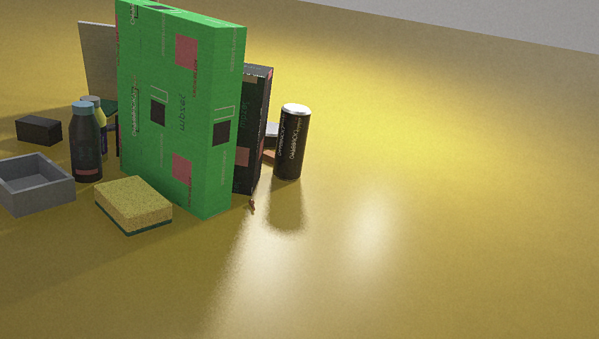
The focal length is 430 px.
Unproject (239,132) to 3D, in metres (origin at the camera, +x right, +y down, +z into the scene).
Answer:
(-0.093, -0.058, 0.674)

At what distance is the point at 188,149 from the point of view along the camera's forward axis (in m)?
0.61

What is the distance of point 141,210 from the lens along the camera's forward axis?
1.891 feet

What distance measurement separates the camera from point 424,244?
0.67m

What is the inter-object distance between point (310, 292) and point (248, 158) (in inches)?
9.96

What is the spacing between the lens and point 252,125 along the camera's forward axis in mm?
666

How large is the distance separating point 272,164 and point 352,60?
1.30 meters

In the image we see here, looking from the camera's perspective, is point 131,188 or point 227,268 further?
point 131,188

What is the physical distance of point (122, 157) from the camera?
2.347 ft

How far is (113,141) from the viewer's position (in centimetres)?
83.0

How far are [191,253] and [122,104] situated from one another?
0.28m

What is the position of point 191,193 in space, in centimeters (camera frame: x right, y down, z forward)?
(-15.9, 3.5, 63.0)

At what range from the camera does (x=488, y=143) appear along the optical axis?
3.864 feet

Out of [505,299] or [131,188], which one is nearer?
[505,299]

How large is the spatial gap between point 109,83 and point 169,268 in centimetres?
60.5

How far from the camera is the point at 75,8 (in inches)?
84.27

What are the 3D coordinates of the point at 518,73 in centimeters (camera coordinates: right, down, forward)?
(121.8, -53.3, 240.1)

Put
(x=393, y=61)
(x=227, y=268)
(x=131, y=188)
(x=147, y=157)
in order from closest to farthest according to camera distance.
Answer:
(x=227, y=268) < (x=131, y=188) < (x=147, y=157) < (x=393, y=61)

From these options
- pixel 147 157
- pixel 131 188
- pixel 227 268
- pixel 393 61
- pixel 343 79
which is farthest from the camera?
pixel 393 61

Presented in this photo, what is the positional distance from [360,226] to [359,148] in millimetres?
340

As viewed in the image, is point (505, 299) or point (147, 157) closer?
point (505, 299)

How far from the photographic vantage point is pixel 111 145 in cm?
81.5

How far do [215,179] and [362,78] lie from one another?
1.19m
